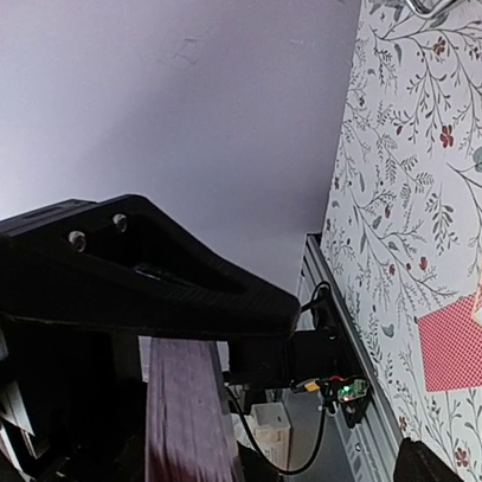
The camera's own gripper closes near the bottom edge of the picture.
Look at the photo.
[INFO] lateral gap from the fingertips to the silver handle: 0.13 m to the right
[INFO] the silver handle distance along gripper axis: 0.24 m
